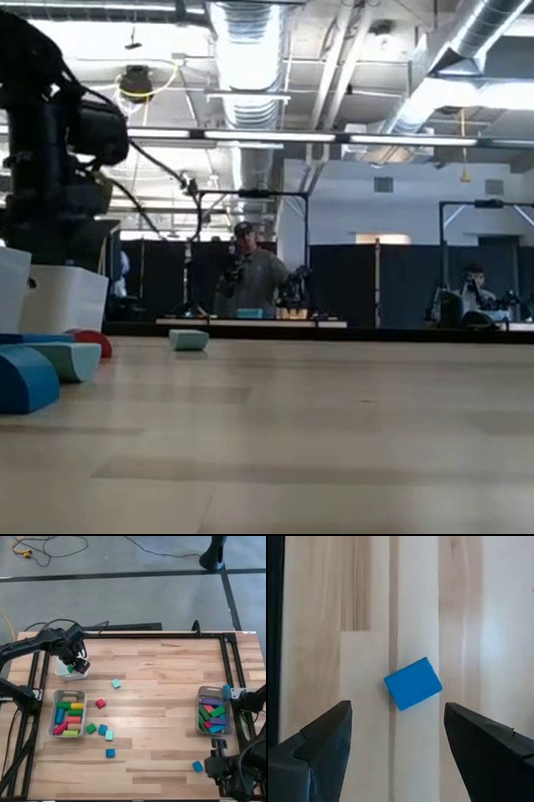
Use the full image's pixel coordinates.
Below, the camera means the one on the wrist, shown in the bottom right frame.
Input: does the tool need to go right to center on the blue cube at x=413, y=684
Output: yes
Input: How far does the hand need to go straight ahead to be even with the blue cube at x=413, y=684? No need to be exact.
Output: around 0.08 m
